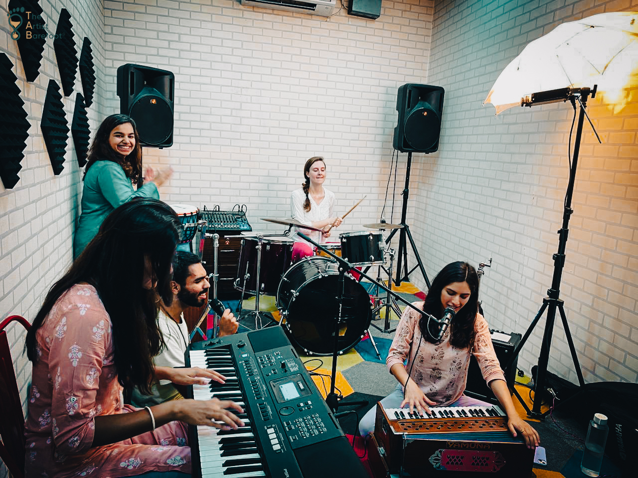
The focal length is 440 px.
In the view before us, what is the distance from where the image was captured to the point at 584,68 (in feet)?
7.57

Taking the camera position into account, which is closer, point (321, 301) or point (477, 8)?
point (321, 301)

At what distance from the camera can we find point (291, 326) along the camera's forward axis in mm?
3408

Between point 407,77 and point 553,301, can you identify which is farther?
point 407,77

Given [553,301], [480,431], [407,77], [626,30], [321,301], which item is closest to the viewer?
[480,431]

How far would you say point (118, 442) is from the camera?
1.41 metres

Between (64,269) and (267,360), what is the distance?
5.38 ft

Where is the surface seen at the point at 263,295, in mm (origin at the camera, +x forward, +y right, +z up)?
(4289, -537, -547)

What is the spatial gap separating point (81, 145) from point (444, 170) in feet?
11.8

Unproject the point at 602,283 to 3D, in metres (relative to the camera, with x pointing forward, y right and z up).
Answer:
(2.86, 1.84, -0.29)

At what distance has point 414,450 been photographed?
1.74 m

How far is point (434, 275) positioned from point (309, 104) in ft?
8.10

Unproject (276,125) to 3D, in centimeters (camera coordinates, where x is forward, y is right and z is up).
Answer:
(507, -49, 131)

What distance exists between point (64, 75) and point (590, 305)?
3.59 meters

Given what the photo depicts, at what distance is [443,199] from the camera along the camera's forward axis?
16.2 feet

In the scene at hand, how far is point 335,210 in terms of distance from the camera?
534cm

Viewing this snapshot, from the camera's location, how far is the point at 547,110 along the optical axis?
3.32 metres

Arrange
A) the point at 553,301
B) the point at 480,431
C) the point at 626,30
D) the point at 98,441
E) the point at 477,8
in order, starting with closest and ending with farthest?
the point at 98,441 < the point at 480,431 < the point at 626,30 < the point at 553,301 < the point at 477,8

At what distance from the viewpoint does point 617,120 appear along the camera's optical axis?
9.09 feet

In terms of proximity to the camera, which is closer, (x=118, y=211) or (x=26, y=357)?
(x=118, y=211)

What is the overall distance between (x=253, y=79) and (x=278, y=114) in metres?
0.46

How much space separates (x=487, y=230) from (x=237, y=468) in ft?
11.5

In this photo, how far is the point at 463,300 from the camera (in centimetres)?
214
